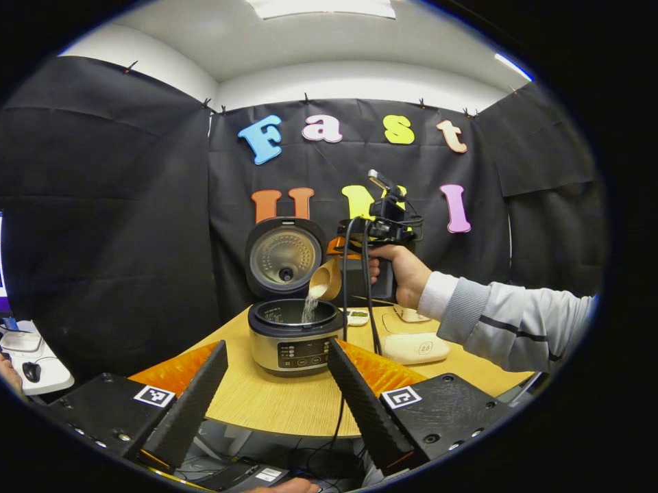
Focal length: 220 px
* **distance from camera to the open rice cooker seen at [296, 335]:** 36.9 centimeters
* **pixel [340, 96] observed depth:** 112.5 centimeters
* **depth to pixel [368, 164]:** 111.4 centimeters
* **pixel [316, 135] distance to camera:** 110.0 centimeters
